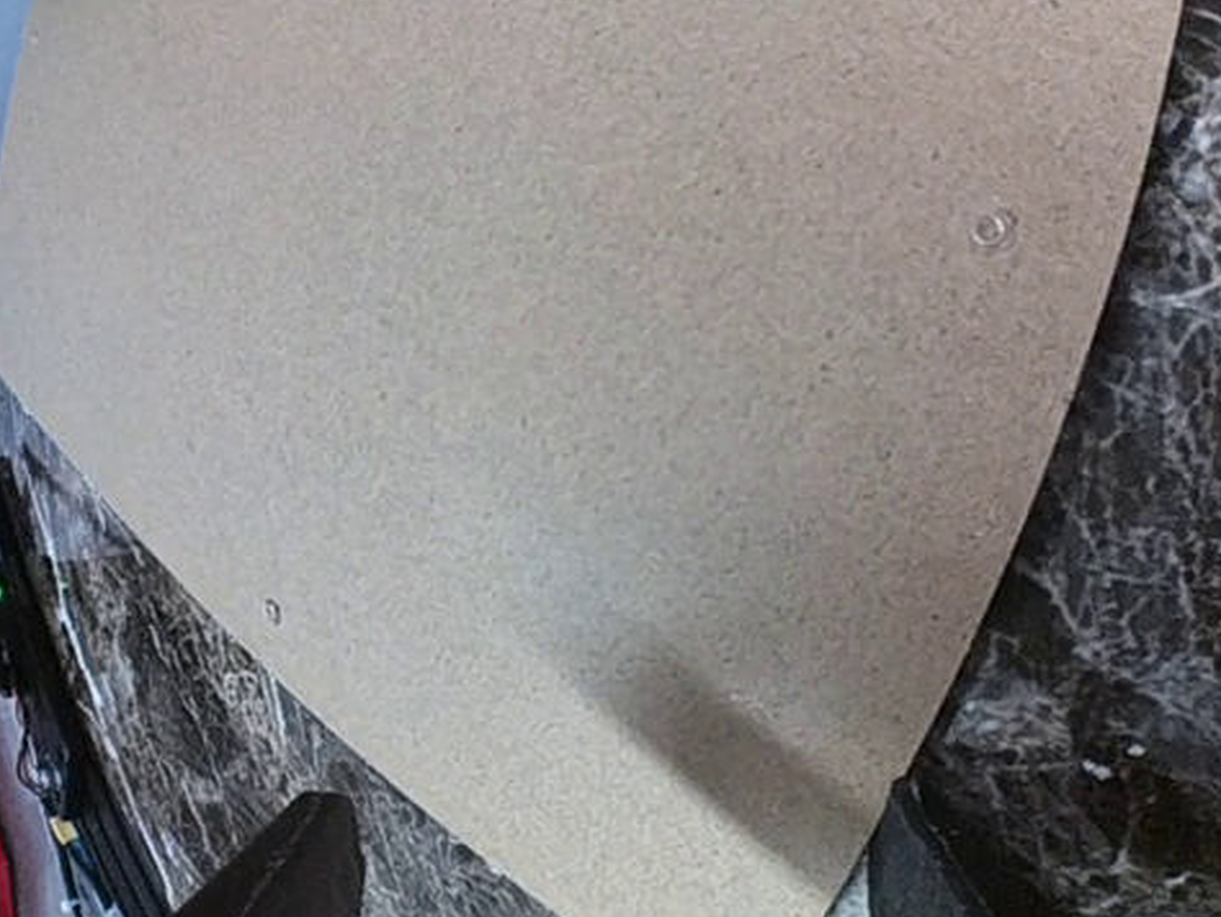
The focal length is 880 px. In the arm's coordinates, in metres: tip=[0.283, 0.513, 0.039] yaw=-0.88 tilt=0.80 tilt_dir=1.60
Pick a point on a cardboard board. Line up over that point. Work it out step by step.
Cardboard board: at (565, 204)
Where the gripper would land: (720, 779)
Offset right in the image ≈ -0.025 m
Offset up in the image ≈ 0.079 m
Image right, in the arm's axes = (cos(yaw), sin(yaw)) = (cos(-0.88), sin(-0.88)) = (0.637, -0.771)
Image up, in the arm's axes = (-sin(yaw), cos(yaw)) = (0.771, 0.637)
Move = offset right * image right + offset up * image up = -0.025 * (0.637, -0.771) + 0.079 * (0.771, 0.637) = (0.045, 0.070) m
New position = tip + move = (0.283, 0.513) + (0.045, 0.070) = (0.328, 0.583) m
Length of the move = sqrt(0.045^2 + 0.070^2) = 0.083 m
Already lined up (within 0.02 m)? 0.083 >= 0.02, so no
